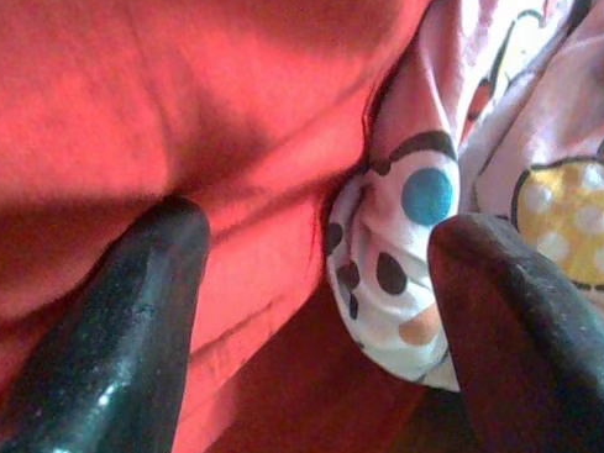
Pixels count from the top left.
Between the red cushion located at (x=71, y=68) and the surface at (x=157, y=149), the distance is 2 centimeters.
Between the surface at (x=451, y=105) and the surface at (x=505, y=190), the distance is 6 centimeters.
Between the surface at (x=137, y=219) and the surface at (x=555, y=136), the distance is 24 centimeters.
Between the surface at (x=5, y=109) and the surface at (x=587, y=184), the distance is 26 centimeters.
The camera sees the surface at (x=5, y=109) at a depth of 6 centimeters.
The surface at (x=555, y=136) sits 26 centimeters from the camera.
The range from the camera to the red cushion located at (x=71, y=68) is 7 centimeters.
